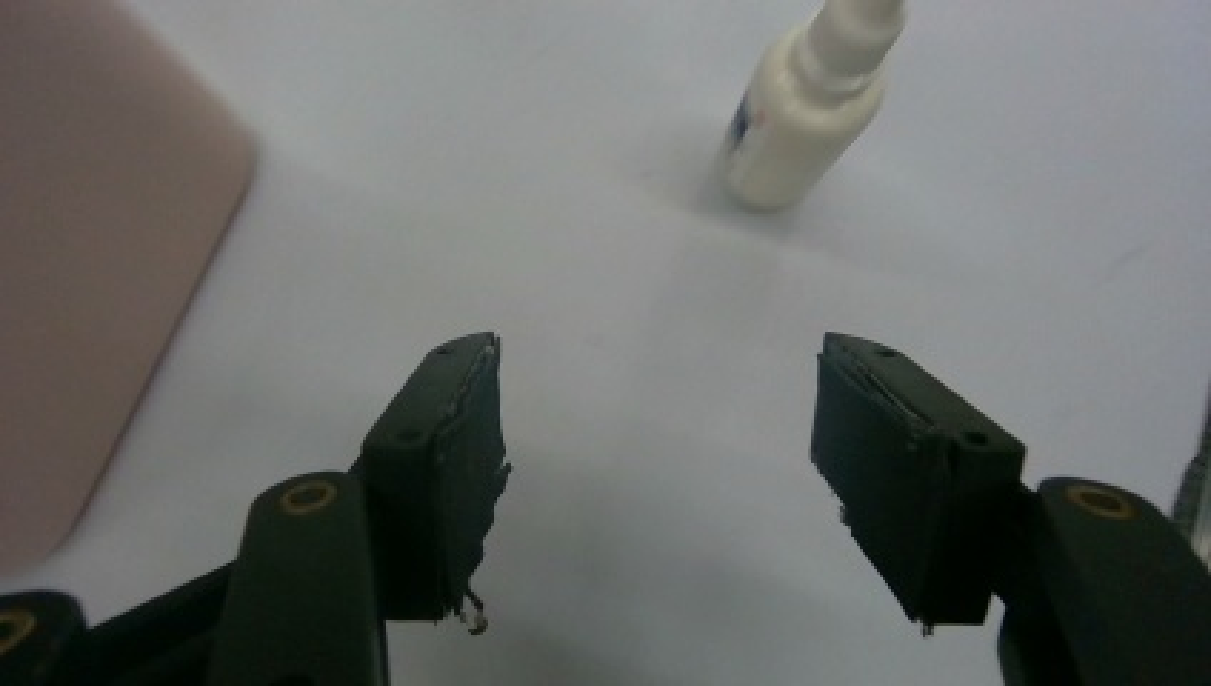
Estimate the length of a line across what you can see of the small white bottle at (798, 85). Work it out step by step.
Physical size ≈ 2.9 cm
Edge pixels: (760, 60), (864, 130)
Apparent size = √((864 − 760)² + (130 − 60)²) = 125 px
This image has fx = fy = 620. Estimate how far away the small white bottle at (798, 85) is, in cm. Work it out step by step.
Depth = focal length × physical size ÷ apparent size = 620 × 2.9 ÷ 125 = 14.4 cm
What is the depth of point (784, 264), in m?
0.189
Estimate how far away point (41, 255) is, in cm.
13.1
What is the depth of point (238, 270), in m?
0.187
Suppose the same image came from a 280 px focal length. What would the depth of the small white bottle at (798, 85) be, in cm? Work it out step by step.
Depth = focal length × physical size ÷ apparent size = 280 × 2.9 ÷ 125 = 6.5 cm
